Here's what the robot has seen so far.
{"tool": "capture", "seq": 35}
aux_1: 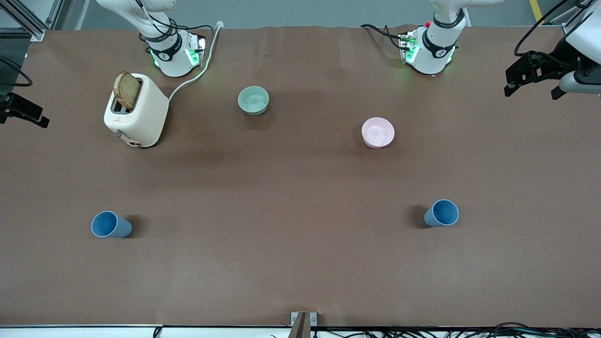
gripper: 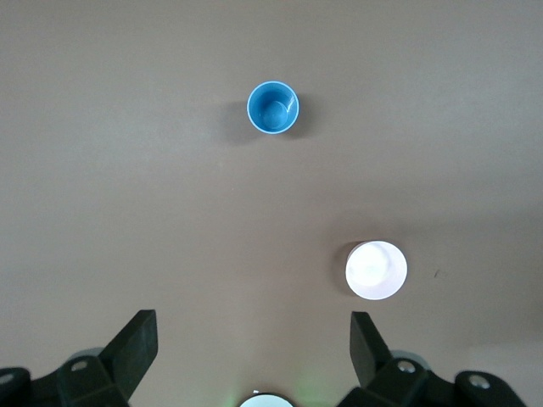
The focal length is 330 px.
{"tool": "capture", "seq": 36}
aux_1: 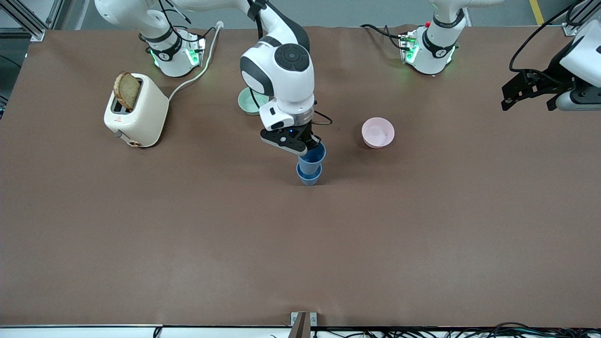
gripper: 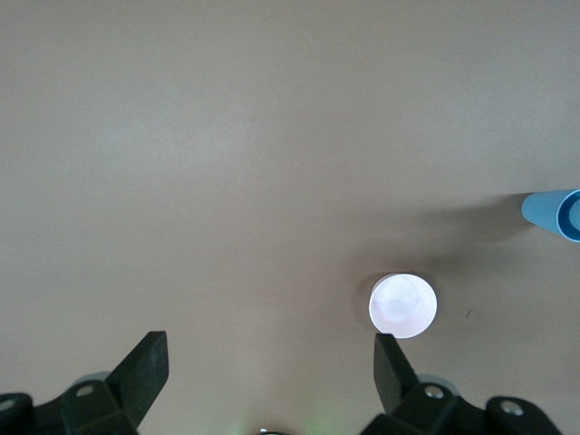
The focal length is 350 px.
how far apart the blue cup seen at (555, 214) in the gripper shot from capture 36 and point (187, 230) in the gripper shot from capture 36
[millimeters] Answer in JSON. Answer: {"value_mm": 596}
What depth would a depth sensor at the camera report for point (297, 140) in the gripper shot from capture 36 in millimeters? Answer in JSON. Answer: {"value_mm": 614}
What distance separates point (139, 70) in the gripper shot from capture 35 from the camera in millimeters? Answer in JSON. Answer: {"value_mm": 616}
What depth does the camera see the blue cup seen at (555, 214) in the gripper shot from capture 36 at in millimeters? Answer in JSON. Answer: {"value_mm": 514}
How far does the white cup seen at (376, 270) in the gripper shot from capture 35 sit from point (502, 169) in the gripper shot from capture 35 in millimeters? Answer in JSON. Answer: {"value_mm": 317}
